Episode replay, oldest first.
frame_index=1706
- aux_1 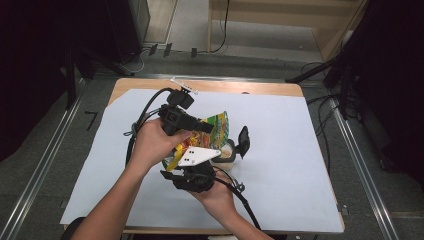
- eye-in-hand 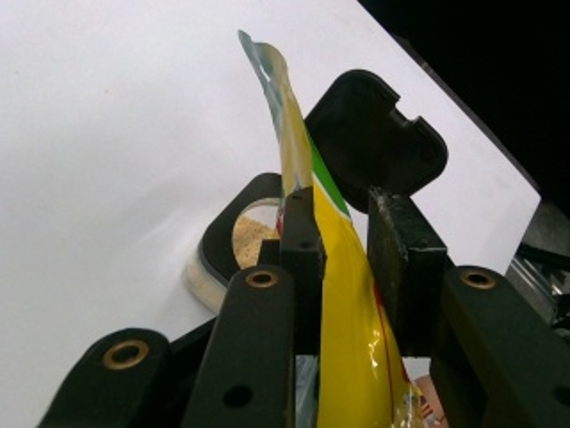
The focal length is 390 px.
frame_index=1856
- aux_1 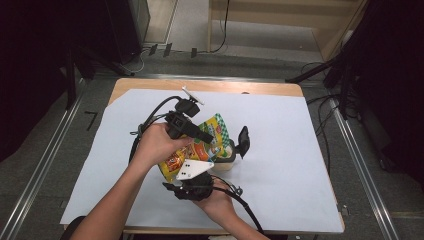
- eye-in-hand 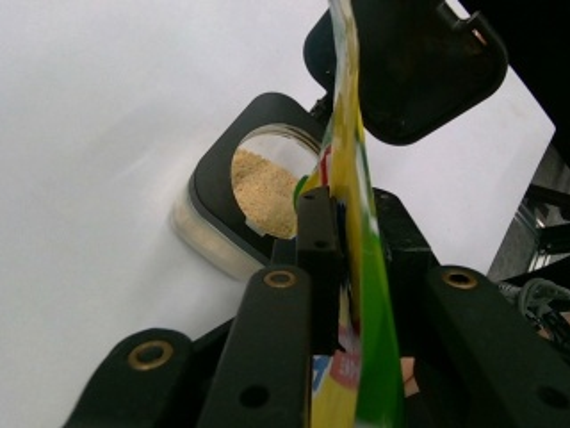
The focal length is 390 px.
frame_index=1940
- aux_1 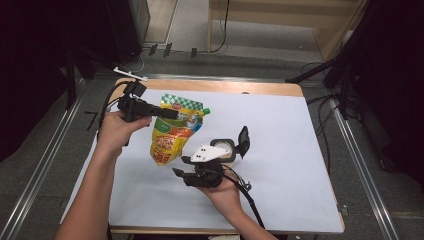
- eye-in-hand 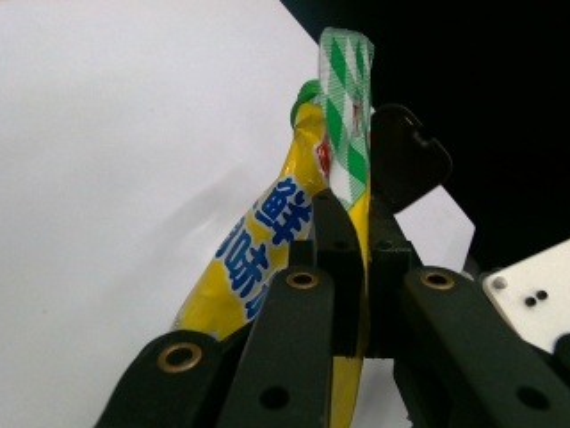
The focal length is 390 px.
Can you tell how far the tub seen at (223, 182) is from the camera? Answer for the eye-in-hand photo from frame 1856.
17.2 centimeters
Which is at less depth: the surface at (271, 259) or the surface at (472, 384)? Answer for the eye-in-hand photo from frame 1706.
the surface at (472, 384)
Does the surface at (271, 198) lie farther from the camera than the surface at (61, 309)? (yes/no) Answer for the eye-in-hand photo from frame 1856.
yes
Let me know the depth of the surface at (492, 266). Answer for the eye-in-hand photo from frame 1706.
39.1 centimeters
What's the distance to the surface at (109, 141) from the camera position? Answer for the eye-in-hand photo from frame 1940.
31.1 centimeters
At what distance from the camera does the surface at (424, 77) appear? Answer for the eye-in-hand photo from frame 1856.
16.3 centimeters
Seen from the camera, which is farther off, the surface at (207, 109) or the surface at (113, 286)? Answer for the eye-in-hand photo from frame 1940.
the surface at (207, 109)
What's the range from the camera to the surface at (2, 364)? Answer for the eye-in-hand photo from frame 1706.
22.7 centimeters
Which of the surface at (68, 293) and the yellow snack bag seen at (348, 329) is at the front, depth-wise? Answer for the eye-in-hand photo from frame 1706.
the yellow snack bag seen at (348, 329)
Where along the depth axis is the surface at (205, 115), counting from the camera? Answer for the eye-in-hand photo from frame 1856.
26.1 centimeters
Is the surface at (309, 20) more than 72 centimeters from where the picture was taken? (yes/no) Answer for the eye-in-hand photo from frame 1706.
no
